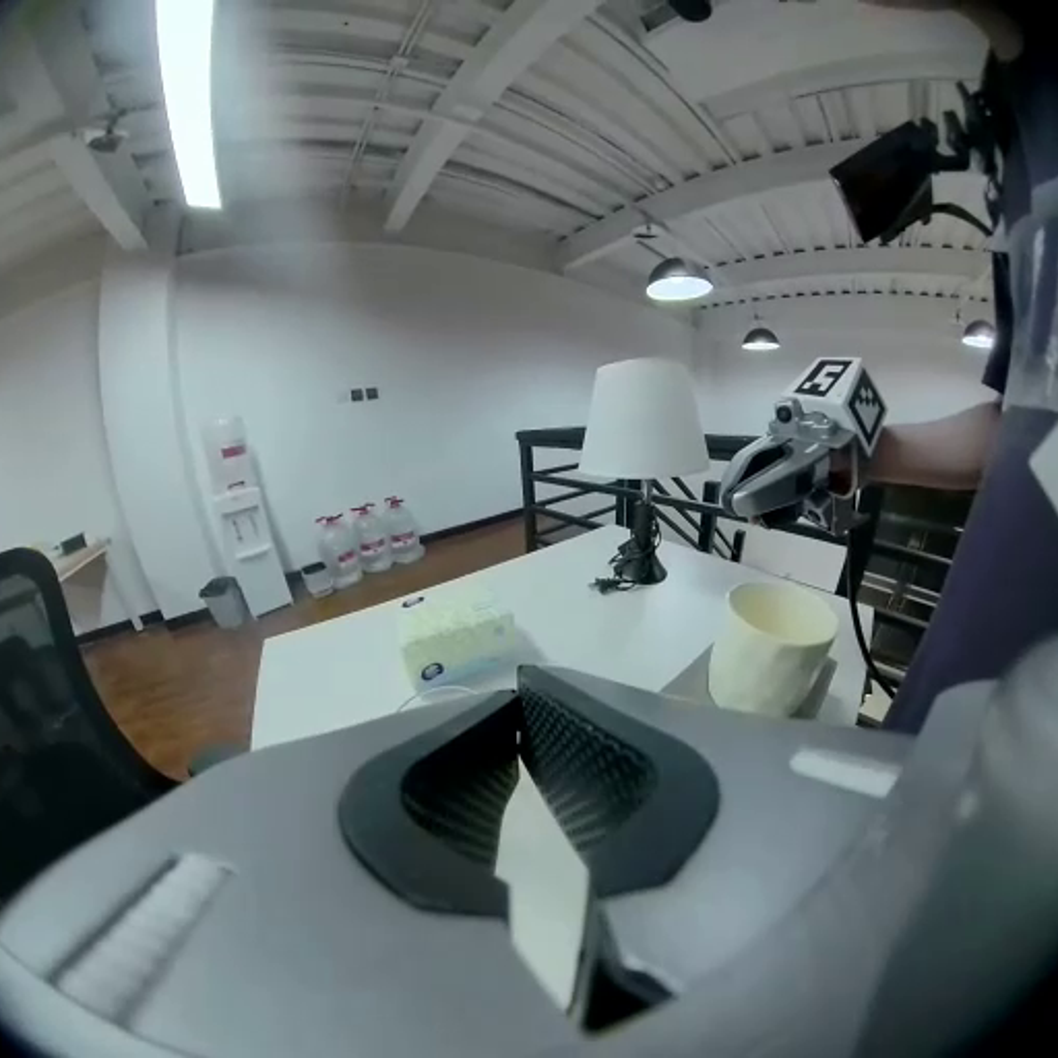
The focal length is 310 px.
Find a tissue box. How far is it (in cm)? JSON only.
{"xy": [453, 633], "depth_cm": 32.7}
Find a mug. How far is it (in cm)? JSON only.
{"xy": [757, 645], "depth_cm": 16.3}
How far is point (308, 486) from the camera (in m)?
2.153
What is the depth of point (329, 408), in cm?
210.4
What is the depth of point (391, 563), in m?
2.444
